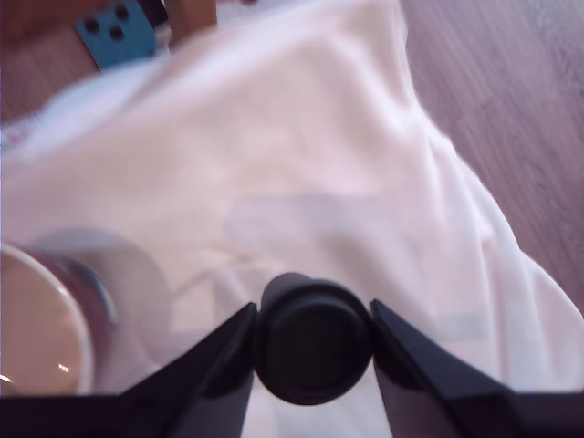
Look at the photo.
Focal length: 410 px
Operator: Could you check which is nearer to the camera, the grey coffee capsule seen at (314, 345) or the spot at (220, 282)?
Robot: the grey coffee capsule seen at (314, 345)
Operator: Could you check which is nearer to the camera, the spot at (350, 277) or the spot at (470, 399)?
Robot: the spot at (470, 399)
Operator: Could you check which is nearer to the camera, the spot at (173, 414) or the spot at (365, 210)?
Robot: the spot at (173, 414)
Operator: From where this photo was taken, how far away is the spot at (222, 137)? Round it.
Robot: about 0.25 m
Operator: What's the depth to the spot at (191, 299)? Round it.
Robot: about 0.24 m
